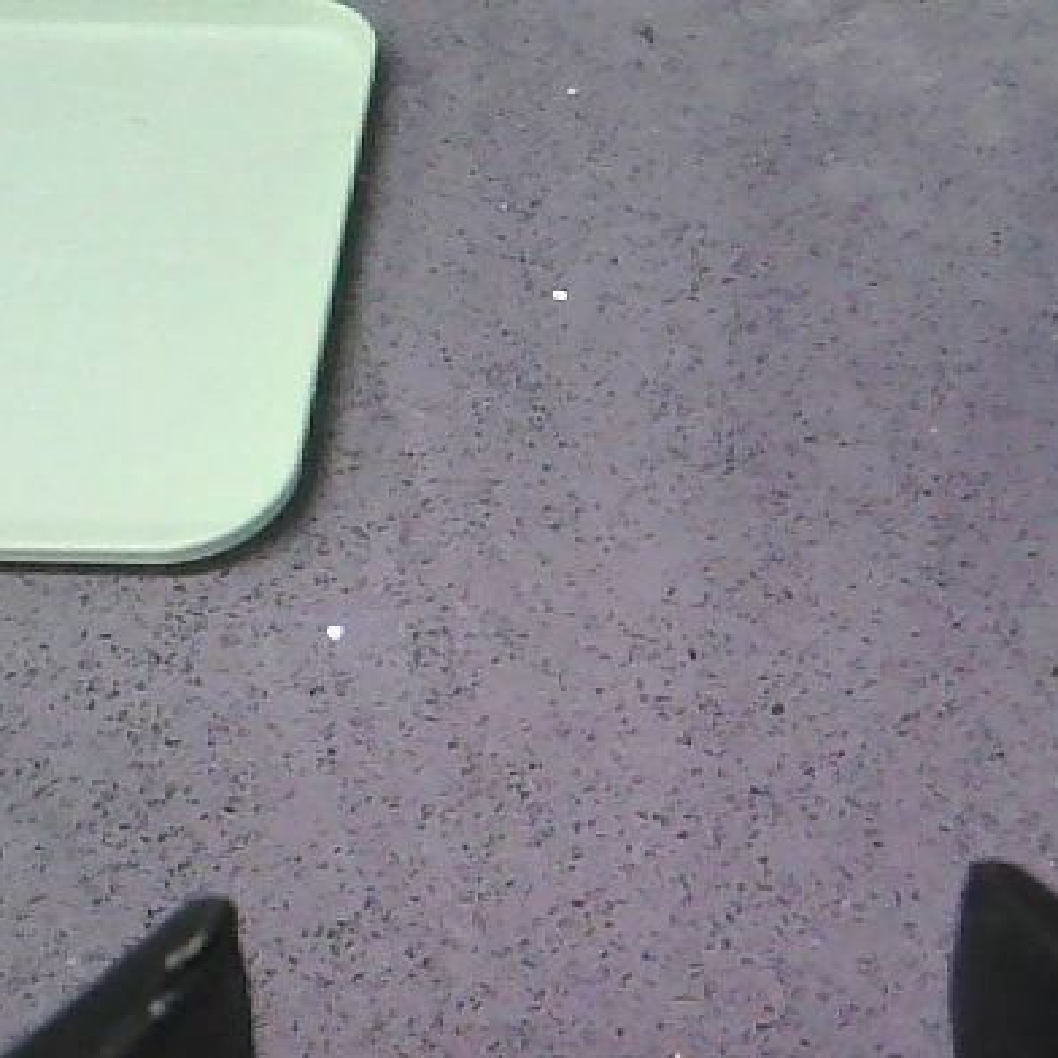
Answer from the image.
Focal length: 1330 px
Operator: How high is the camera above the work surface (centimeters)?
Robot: approx. 28.7 cm
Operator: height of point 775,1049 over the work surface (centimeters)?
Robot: approx. 0.0 cm
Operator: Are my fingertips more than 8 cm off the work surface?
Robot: yes
